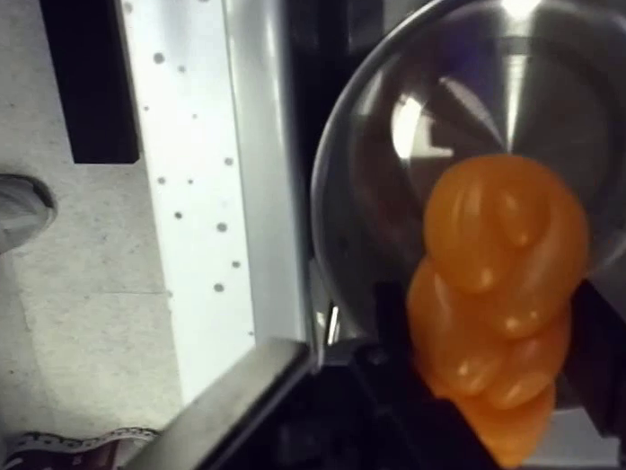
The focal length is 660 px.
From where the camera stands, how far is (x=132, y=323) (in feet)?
2.951

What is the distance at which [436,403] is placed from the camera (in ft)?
0.329

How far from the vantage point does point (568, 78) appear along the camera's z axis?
0.172 m

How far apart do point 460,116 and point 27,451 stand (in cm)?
97.1

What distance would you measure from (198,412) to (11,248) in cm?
80.1

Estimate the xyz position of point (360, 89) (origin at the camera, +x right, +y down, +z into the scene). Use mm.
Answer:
(12, -36, 165)

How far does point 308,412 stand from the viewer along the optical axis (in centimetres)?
11.6

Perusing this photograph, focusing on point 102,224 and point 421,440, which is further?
point 102,224

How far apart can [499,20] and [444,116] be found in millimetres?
30

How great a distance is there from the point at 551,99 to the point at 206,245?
10.2 centimetres

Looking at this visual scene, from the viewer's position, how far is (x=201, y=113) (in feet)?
0.555

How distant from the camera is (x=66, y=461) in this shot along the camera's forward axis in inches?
37.28

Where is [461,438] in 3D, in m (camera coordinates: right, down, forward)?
(0.021, 0.029, 0.091)

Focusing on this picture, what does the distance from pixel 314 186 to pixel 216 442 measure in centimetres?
8.6

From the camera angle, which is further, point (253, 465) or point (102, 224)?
point (102, 224)

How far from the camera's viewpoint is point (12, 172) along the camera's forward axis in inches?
32.59

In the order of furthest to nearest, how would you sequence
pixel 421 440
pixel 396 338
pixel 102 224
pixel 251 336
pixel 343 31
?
pixel 102 224
pixel 251 336
pixel 343 31
pixel 396 338
pixel 421 440

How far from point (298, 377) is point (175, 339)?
90 mm

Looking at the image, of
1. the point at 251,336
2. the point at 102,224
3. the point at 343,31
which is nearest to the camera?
the point at 343,31

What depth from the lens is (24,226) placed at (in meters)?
0.819

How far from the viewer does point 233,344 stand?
0.643 feet

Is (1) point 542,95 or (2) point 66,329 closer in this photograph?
(1) point 542,95

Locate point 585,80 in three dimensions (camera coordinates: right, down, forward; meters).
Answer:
(0.073, -0.041, 0.171)
